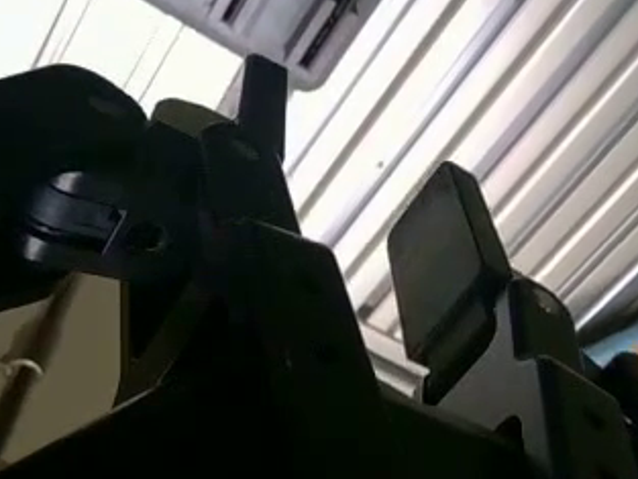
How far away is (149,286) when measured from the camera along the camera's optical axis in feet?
0.350

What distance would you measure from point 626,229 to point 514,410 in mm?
329

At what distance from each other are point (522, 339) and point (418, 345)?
0.089ft

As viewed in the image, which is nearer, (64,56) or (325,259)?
(325,259)

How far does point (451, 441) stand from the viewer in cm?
8.6

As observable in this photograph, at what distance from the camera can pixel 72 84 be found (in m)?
0.104

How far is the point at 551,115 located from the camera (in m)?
0.366

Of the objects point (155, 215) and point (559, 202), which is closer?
point (155, 215)

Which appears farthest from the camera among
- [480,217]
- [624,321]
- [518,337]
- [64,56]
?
[624,321]

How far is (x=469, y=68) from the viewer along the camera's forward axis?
0.354 metres

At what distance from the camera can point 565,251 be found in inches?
16.00

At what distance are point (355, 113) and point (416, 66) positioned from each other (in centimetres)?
3.5

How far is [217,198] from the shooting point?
0.103 meters

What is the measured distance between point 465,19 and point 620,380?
256 mm

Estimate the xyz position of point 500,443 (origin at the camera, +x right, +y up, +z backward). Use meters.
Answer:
(0.020, -0.022, -0.090)

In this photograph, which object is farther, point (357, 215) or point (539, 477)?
point (357, 215)

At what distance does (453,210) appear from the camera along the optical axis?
0.142 m

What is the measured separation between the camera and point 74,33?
0.347 metres

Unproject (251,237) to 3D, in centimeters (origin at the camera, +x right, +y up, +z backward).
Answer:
(-0.8, 0.0, -9.2)

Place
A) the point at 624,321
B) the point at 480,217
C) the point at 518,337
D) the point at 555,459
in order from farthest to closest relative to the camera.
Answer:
1. the point at 624,321
2. the point at 480,217
3. the point at 518,337
4. the point at 555,459

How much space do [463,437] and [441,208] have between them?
66 millimetres

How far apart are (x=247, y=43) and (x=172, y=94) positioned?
0.048 meters

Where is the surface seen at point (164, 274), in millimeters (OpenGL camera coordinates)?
(-20, -4, -107)
